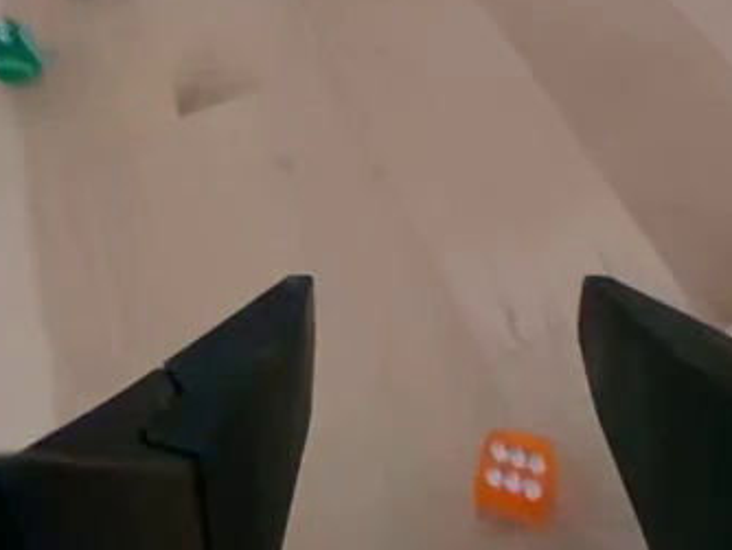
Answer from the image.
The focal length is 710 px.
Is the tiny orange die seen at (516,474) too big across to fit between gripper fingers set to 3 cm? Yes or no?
no
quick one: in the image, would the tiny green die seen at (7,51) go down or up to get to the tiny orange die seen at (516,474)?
down
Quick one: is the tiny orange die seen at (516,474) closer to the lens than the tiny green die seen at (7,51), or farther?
closer
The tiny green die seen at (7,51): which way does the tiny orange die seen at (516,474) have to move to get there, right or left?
left
